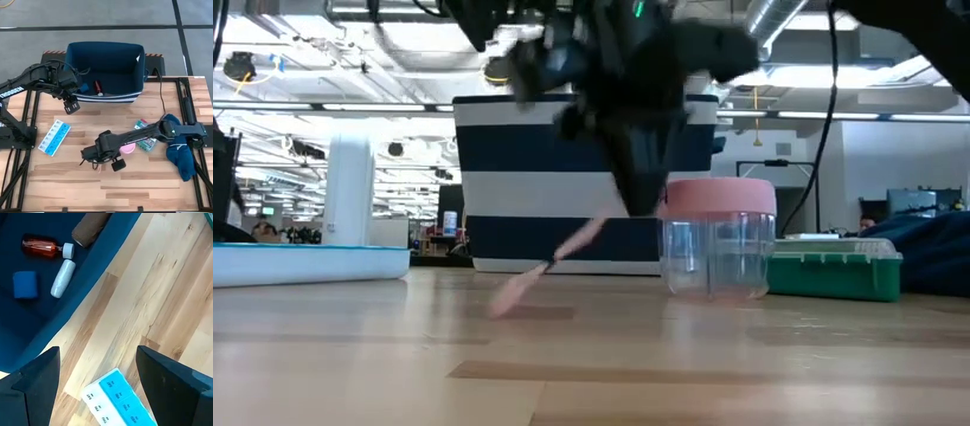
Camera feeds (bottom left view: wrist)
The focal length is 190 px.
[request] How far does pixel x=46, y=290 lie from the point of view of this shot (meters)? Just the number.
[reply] 0.397
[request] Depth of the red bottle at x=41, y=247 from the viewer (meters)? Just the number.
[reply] 0.379
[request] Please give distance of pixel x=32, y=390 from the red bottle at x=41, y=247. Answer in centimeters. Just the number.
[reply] 37.7
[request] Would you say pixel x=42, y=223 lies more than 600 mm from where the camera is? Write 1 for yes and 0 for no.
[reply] 0
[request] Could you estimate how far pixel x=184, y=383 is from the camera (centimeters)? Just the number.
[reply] 6.8
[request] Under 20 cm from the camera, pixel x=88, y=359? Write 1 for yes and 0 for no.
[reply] 0
